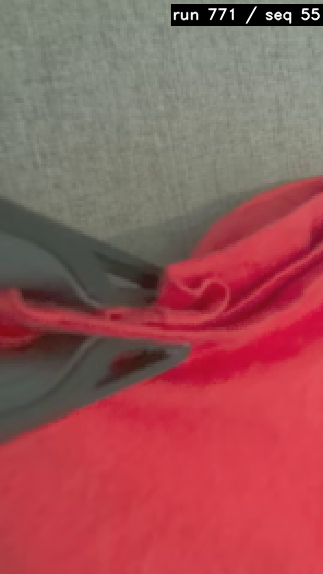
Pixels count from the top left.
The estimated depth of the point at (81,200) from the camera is 0.121 m.
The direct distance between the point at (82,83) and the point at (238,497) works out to 0.108 m.
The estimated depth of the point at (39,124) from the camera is 0.116 m.
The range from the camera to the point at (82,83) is 0.120 m.
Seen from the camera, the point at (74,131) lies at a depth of 0.120 m.
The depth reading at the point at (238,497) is 0.135 m.
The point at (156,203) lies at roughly 0.132 m from the camera.
